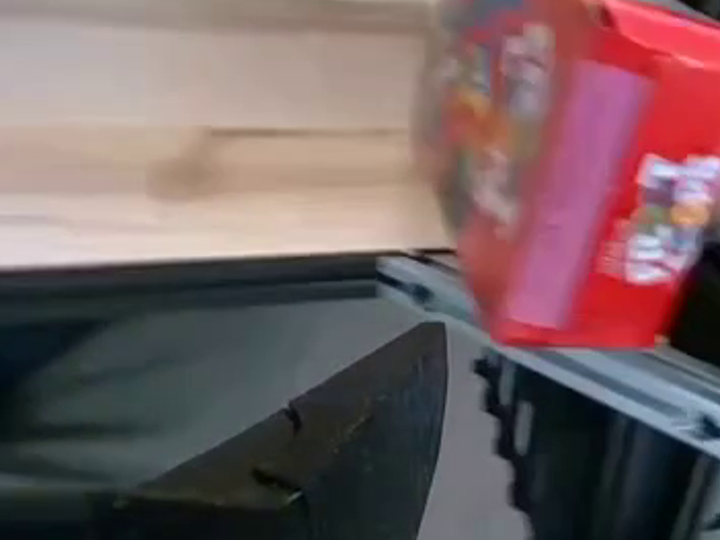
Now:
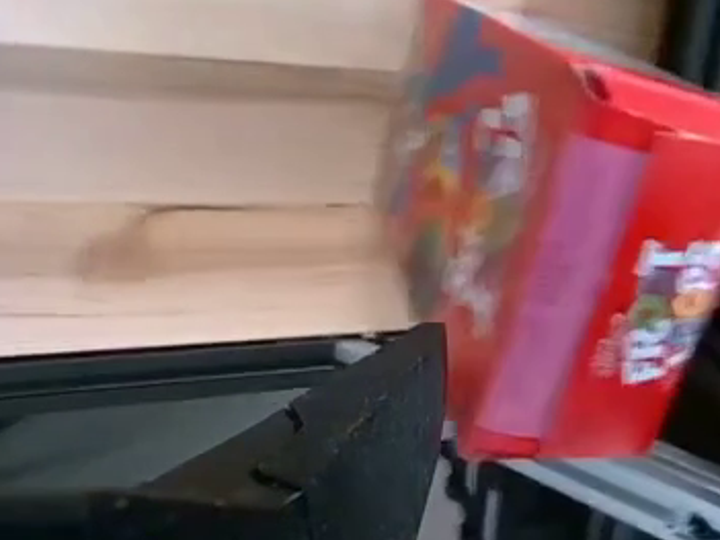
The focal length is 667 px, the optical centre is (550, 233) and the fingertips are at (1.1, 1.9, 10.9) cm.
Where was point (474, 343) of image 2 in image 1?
[500, 248]
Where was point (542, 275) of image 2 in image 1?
[556, 188]
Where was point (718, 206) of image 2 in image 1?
[715, 125]
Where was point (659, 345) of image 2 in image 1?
[661, 249]
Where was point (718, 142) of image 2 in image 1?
[717, 68]
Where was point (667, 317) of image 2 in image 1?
[668, 224]
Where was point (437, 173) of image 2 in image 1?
[469, 97]
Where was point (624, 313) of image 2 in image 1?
[627, 218]
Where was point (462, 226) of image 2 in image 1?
[489, 146]
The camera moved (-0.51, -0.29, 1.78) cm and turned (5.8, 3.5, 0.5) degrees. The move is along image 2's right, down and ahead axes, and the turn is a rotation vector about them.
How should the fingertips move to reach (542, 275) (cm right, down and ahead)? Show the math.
Match in image 1: (556, 188)
Lens distortion: small
Corrected for the turn = (556, 188) rotated by (-5.8, -3.5, -0.5) degrees = (515, 256)
Disparity in x = 515 - 542 = -27 px
Pixels from centre = 515 - 550 = -35 px
Depth = (focal length · move right - pixels from centre · move ahead) / disparity = (667 · (-0.51) - (-35) · 1.78) / (-27) = (-340.17 - (-62.3)) / (-27) = -277.87 / (-27) = 10.3 cm
Right of the camera = (x - centre x) · depth / focal length = (542 - 550) · 10.3 / 667 = -0.1 cm
Down from the camera = (y - centre y) · depth / focal length = (275 - 233) · 10.3 / 667 = 0.6 cm
From the fingertips = (right, down, depth) - fingertips = (-0.1, 0.6, 10.3) - (1.1, 1.9, 10.9) = (-1.2, -1.3, -0.6) cm
Between the fingers? maybe
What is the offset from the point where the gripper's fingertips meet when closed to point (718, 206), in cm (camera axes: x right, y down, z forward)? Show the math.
Match in image 1: (715, 125)
Lens distortion: small
Corrected for the turn = (715, 125) rotated by (-5.8, -3.5, -0.5) degrees = (670, 193)
Disparity in x = 670 - 718 = -48 px
Pixels from centre = 670 - 550 = 120 px
Depth = (focal length · move right - pixels from centre · move ahead) / disparity = (667 · (-0.51) - 120 · 1.78) / (-48) = (-340.17 - 213.6) / (-48) = -553.77 / (-48) = 11.5 cm
Right of the camera = (x - centre x) · depth / focal length = (718 - 550) · 11.5 / 667 = 2.9 cm
Down from the camera = (y - centre y) · depth / focal length = (206 - 233) · 11.5 / 667 = -0.5 cm
From the fingertips = (right, down, depth) - fingertips = (2.9, -0.5, 11.5) - (1.1, 1.9, 10.9) = (1.8, -2.4, 0.6) cm
Between the fingers? no
